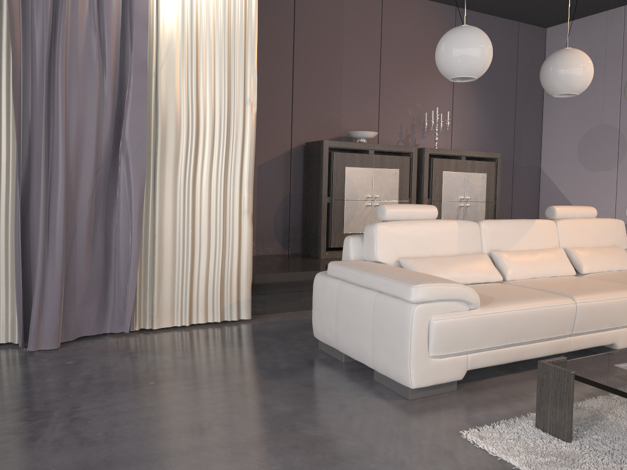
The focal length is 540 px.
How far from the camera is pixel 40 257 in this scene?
2969 millimetres

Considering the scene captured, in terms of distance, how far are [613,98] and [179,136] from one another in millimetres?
4903

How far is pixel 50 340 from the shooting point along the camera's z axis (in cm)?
302

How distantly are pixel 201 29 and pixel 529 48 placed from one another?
15.2 feet

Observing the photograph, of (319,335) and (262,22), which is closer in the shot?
(319,335)

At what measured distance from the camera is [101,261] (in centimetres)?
324

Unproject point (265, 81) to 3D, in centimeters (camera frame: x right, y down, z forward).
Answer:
(-44, -117, 501)

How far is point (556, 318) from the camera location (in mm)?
2801

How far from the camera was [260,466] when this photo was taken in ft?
6.01

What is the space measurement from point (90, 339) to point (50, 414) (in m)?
1.09

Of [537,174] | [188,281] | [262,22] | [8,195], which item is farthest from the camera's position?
[537,174]

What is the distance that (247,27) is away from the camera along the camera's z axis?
370 cm

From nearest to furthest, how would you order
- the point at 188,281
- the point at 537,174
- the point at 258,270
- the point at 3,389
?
1. the point at 3,389
2. the point at 188,281
3. the point at 258,270
4. the point at 537,174

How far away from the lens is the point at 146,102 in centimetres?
324

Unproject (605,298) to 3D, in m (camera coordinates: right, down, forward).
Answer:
(1.61, 0.50, 2.99)

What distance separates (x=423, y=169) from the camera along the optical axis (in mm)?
5446

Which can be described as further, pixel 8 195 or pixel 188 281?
pixel 188 281

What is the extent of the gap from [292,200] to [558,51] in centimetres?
268

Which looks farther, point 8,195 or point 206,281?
point 206,281

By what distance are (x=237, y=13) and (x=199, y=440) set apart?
272cm

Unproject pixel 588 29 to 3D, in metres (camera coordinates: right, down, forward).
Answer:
(3.17, -2.06, 6.24)

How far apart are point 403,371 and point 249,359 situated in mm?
920

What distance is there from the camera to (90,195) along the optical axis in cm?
314
